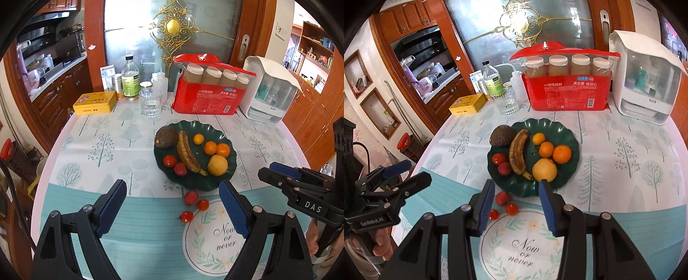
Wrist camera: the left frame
(1) The white appliance at pixel column 271, row 90 is how far from the camera?
Solution: 42.5 cm
(2) Need the farther of the red lychee-like fruit at pixel column 180, row 169 and point column 160, row 218 from the camera.
Solution: the red lychee-like fruit at pixel column 180, row 169
(3) Say how much deeper the yellow tin at pixel column 94, row 102 sits than the dark green scalloped plate at pixel column 188, row 182.
Solution: 13.0 cm
(4) Of the two, point column 245, row 221 and the avocado at pixel column 165, row 136, which one is farther back?
Solution: the avocado at pixel column 165, row 136
(5) camera to the spotted banana at pixel column 186, row 152 distance pls
Solution: 33.3 cm
